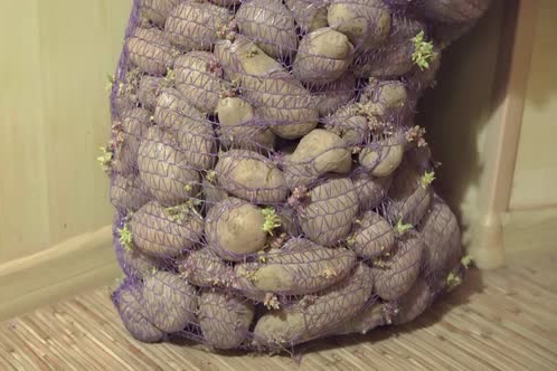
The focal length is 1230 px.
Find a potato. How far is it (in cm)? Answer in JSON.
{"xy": [295, 269], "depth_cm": 121.7}
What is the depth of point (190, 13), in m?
1.232
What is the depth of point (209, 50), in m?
1.242
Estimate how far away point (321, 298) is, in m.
1.247
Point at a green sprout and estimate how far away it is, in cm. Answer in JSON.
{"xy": [422, 51], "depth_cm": 125.7}
